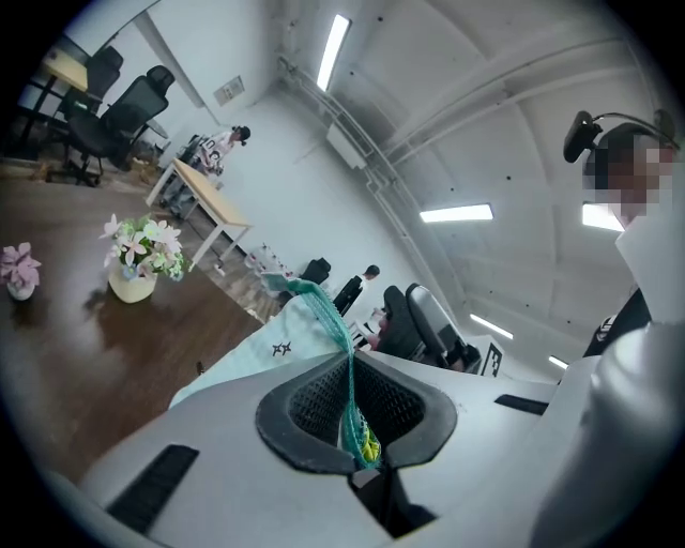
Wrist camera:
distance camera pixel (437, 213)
2.198 m
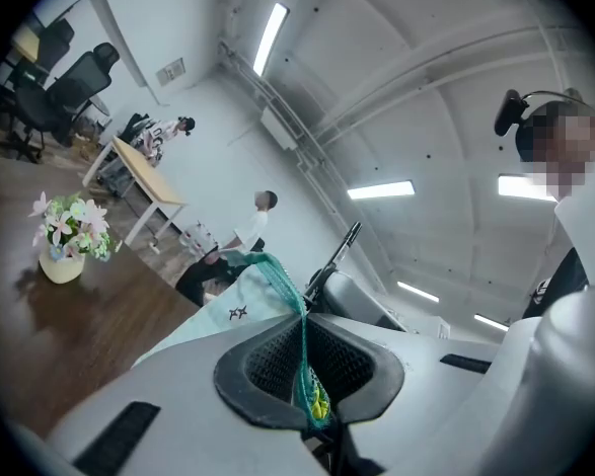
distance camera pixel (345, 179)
3.679 m
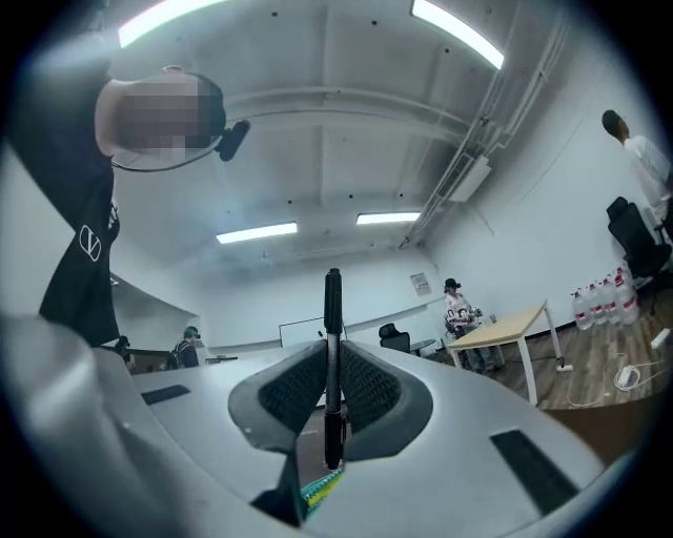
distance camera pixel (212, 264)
3.291 m
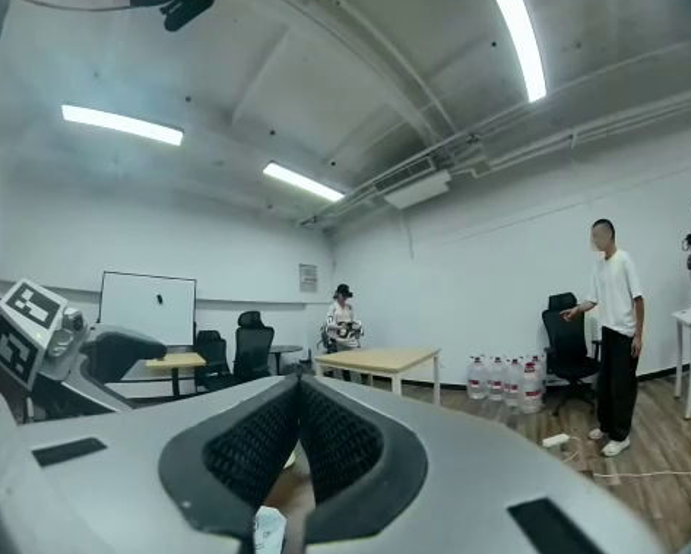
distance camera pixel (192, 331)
2.435 m
